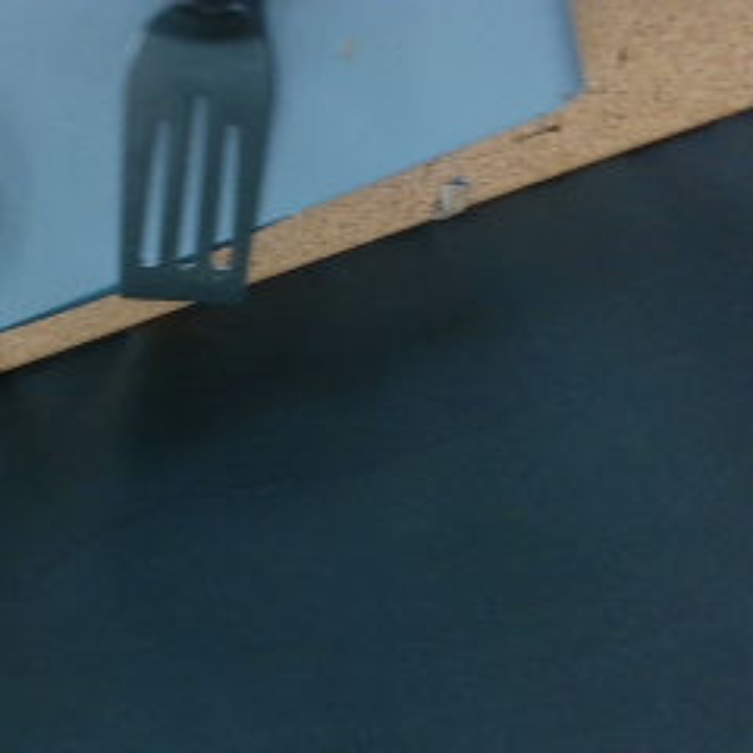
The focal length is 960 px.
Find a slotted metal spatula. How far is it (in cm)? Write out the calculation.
Pixel: (199, 83)
Endpoints: (128, 147), (266, 152)
Span in pixels = √((266 - 128)² + (152 - 147)²) = 138 px
True span ≈ 4.1 cm
Distance = focal length × true span / span in pixels = 960 × 4.1 / 138 = 28.5 cm
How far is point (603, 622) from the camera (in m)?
0.32
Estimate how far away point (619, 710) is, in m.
0.30
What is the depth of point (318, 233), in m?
0.57
